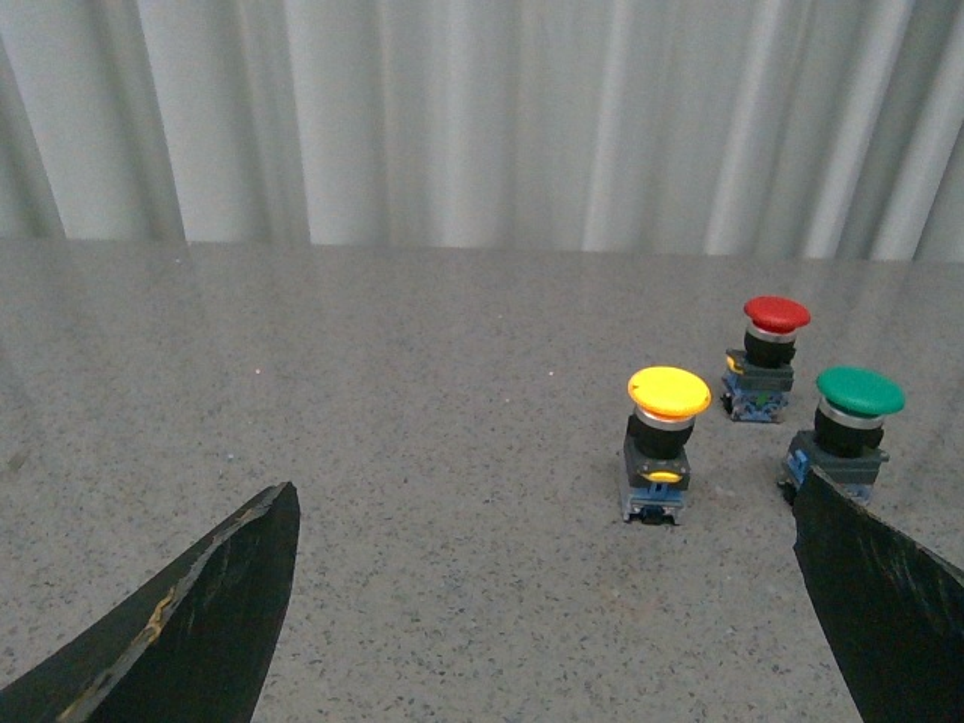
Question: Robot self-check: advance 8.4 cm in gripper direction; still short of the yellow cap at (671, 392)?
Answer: yes

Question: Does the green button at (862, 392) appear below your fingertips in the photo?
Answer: No.

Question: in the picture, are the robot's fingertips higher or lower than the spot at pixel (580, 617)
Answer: In the picture, the robot's fingertips appear higher than the spot at pixel (580, 617).

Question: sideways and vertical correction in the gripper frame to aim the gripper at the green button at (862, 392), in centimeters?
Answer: Move the gripper 17.0 cm right and 7.9 cm down.

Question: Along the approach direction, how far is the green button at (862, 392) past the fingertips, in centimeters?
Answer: Still 15.9 cm.

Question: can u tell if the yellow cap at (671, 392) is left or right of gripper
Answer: Confirmed: right.

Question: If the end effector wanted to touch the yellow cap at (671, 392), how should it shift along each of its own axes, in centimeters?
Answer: The fingertips will meet the yellow cap at (671, 392) after a gripper-frame move of 8.0 cm right, 8.0 cm down and 16.1 cm forward.

